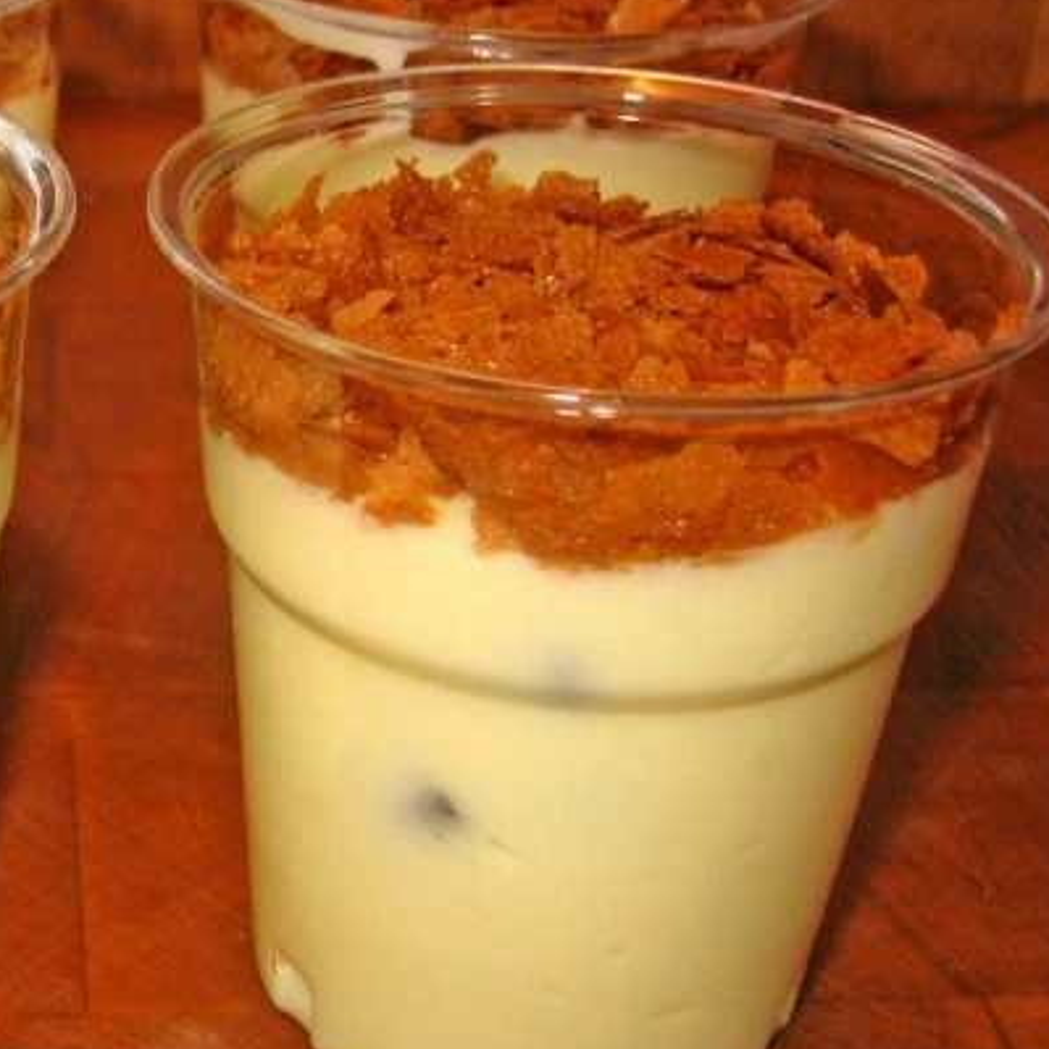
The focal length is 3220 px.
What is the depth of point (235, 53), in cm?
37.1
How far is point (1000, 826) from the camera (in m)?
0.324
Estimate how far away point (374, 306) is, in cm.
27.3
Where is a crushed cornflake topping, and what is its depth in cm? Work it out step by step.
Pixel: (590, 340)
Opposite edges: (203, 324), (984, 395)
Apparent span = sqrt((984 - 203)**2 + (395 - 324)**2) = 784 px
Physical span ~ 6.6 cm
Distance = focal length * physical span / apparent span = 3220 * 6.6 / 784 = 27.1 cm
